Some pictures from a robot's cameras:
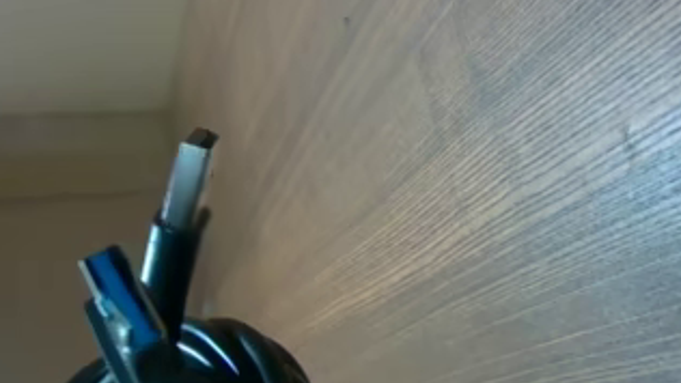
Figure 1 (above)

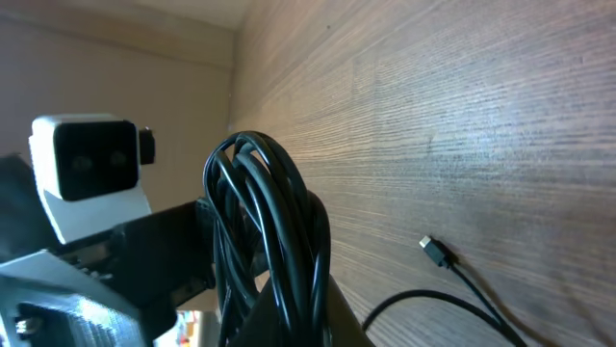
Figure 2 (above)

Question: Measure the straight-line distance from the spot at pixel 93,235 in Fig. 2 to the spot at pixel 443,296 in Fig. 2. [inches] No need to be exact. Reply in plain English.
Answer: Best guess: 8 inches.

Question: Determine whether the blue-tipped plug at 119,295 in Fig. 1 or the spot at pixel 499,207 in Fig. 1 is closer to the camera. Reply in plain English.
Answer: The blue-tipped plug at 119,295 in Fig. 1 is closer to the camera.

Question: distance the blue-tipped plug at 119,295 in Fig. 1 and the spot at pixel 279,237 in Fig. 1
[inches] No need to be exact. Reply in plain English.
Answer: roughly 17 inches

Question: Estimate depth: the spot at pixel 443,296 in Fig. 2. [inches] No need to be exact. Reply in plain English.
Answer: I'd estimate 8 inches.

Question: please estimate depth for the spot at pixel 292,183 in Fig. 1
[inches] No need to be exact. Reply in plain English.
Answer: Around 20 inches.

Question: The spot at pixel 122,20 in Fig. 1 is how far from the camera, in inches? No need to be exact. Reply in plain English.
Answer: About 30 inches from the camera.

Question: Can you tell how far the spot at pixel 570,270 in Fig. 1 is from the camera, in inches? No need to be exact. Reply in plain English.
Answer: Around 10 inches.

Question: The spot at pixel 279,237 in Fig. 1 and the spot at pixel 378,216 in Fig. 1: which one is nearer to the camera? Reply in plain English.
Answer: The spot at pixel 378,216 in Fig. 1, I think.

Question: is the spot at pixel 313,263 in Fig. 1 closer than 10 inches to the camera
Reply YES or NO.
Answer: NO

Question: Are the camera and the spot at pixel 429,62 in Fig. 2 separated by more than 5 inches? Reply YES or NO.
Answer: YES

